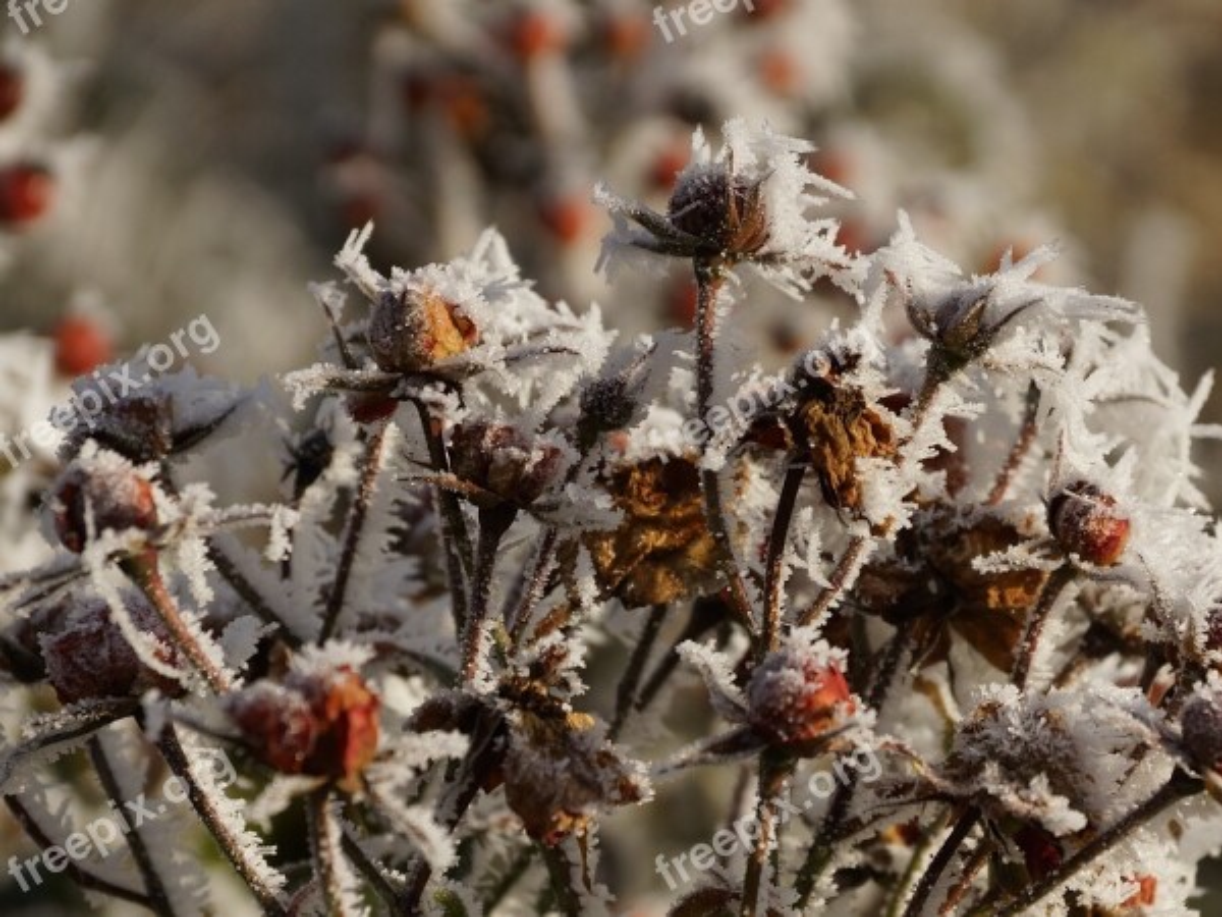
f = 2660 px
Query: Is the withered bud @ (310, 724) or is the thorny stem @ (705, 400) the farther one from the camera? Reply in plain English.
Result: Between the withered bud @ (310, 724) and the thorny stem @ (705, 400), the greater distance from the camera belongs to the thorny stem.
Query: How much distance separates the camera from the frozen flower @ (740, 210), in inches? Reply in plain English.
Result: Along the camera's viewing axis, the frozen flower @ (740, 210) is 10.5 in out.
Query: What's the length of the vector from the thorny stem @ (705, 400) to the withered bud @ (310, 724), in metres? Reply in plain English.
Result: The direct distance between the thorny stem @ (705, 400) and the withered bud @ (310, 724) works out to 0.056 m.
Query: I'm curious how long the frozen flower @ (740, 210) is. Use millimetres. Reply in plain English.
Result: A ruler laid along the frozen flower @ (740, 210) would read about 25 mm.
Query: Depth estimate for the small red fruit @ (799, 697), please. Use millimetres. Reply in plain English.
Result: From where the picture was taken, the small red fruit @ (799, 697) is about 241 mm away.
